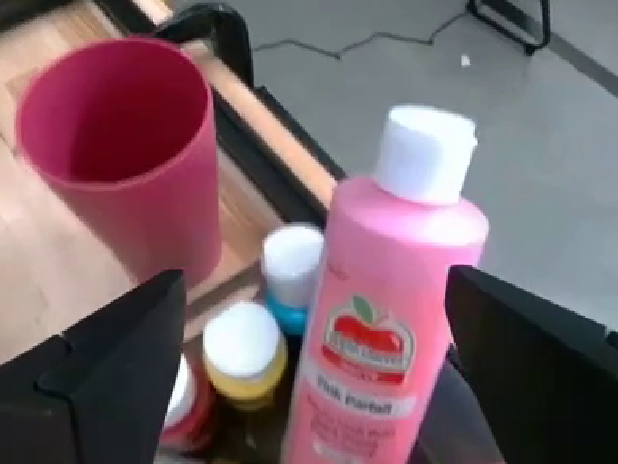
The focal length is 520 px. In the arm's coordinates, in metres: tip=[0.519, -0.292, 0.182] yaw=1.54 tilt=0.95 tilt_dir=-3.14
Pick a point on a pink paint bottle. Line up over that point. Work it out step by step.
Pink paint bottle: at (385, 328)
Spot straight below the gripper: (319, 380)
Gap right in the picture: about 0.020 m
Gap up in the picture: about 0.009 m
Picture right, in the arm's axes = (cos(yaw), sin(yaw)) = (cos(1.54), sin(1.54)) = (0.031, 1.000)
Picture up, in the arm's axes = (-sin(yaw), cos(yaw)) = (-1.000, 0.031)
Move = gap right * picture right + gap up * picture up = 0.020 * (0.031, 1.000) + 0.009 * (-1.000, 0.031) = (-0.008, 0.020) m
New position = tip + move = (0.519, -0.292) + (-0.008, 0.020) = (0.511, -0.272) m
Distance to move = sqrt((-0.008)^2 + 0.020^2) = 0.022 m
Lined up before moving (within 0.02 m)? 0.022 >= 0.02, so no
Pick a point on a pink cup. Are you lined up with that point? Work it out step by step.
Pink cup: at (124, 158)
Spot straight below the gripper: (319, 380)
Gap right in the picture: about -0.090 m
Gap up in the picture: about 0.112 m
Picture right, in the arm's axes = (cos(yaw), sin(yaw)) = (cos(1.54), sin(1.54)) = (0.031, 1.000)
Picture up, in the arm's axes = (-sin(yaw), cos(yaw)) = (-1.000, 0.031)
Move = gap right * picture right + gap up * picture up = -0.090 * (0.031, 1.000) + 0.112 * (-1.000, 0.031) = (-0.115, -0.087) m
New position = tip + move = (0.519, -0.292) + (-0.115, -0.087) = (0.404, -0.379) m
Distance to move = sqrt((-0.115)^2 + (-0.087)^2) = 0.144 m
Lined up (within 0.02 m)? 0.144 >= 0.02, so no
